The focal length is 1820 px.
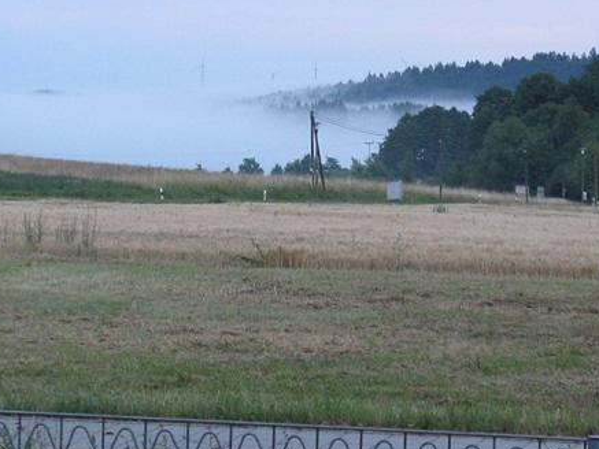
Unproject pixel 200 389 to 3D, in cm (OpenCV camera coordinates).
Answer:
(-89, 148, 1640)

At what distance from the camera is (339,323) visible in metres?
22.9

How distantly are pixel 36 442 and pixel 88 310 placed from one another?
11.5 meters

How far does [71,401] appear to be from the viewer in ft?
48.5

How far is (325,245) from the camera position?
39645mm

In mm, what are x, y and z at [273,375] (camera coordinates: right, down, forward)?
(-250, 1455, 17542)

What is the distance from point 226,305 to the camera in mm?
24750

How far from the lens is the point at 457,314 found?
78.8ft

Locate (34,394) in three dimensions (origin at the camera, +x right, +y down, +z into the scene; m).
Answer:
(-2.23, 1.44, 15.37)

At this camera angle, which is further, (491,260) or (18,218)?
(18,218)

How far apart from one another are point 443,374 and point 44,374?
12.7ft

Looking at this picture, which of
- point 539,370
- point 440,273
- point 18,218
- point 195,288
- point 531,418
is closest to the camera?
point 531,418

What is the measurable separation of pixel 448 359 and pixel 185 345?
115 inches

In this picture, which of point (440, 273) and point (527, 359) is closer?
point (527, 359)

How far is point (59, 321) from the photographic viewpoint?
22236mm

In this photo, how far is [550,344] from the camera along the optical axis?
20.9 m

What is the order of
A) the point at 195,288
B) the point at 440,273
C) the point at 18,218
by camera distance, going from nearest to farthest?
the point at 195,288, the point at 440,273, the point at 18,218

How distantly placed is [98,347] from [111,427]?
6.40 metres

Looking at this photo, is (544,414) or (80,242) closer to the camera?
(544,414)

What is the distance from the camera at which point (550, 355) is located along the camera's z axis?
780 inches

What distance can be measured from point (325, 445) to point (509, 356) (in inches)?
274

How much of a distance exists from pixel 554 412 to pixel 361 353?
197 inches

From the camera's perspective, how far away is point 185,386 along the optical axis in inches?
657
